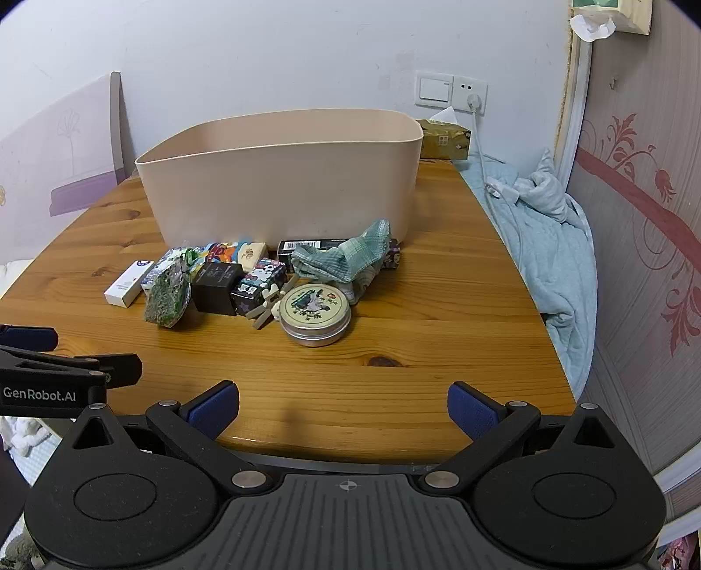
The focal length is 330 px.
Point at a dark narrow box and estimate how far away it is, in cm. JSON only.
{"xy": [215, 282], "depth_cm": 25.2}
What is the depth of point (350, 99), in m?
0.661
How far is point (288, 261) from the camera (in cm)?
29.9
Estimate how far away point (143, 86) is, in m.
0.603
